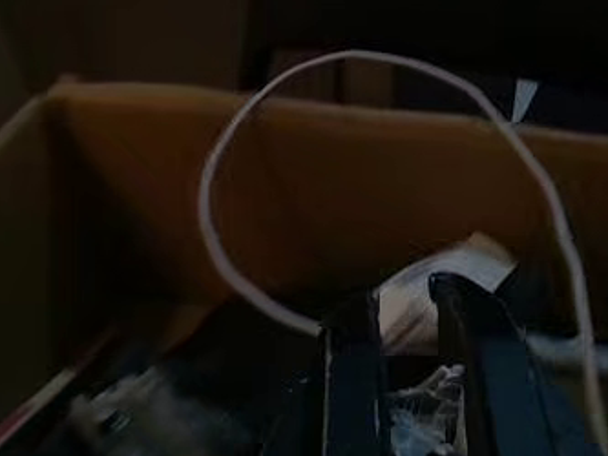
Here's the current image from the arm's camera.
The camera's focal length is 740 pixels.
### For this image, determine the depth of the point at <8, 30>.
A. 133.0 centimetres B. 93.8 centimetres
B. 93.8 centimetres

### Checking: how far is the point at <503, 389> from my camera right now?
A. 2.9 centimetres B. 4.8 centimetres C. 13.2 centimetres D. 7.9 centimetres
D. 7.9 centimetres

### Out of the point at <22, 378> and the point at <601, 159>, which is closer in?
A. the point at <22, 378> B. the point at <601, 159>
B. the point at <601, 159>

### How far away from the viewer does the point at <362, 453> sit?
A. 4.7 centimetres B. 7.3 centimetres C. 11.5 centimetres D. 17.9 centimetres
B. 7.3 centimetres

